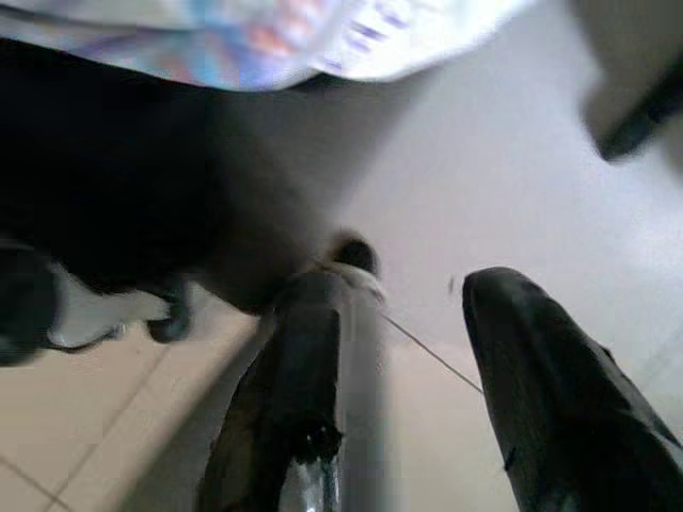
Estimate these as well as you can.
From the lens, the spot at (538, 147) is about 550 mm away.
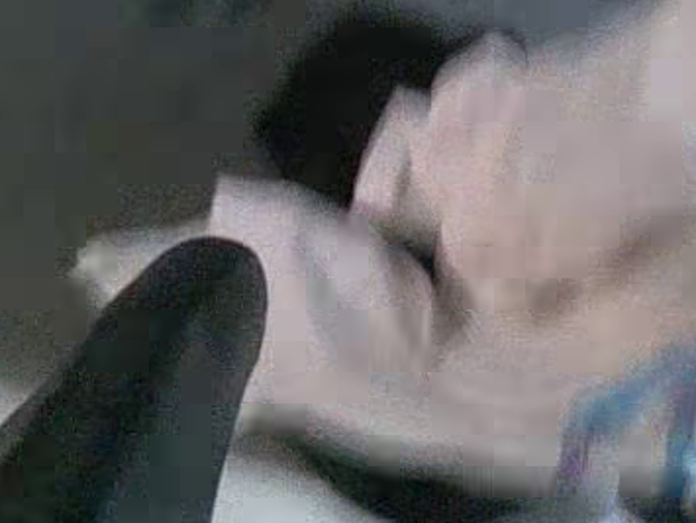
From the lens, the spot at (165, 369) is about 72 mm away.
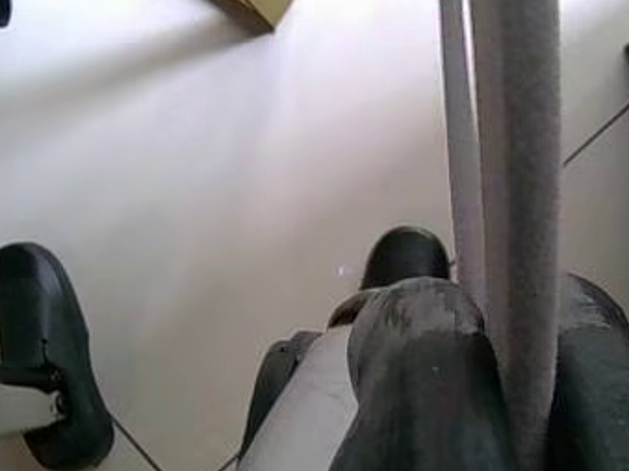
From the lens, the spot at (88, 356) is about 642 mm away.
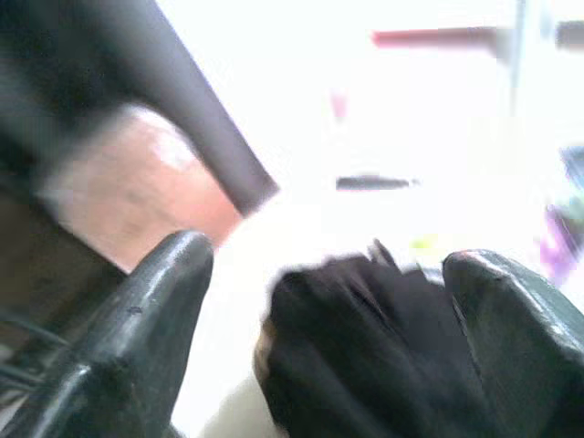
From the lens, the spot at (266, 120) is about 1055 mm away.
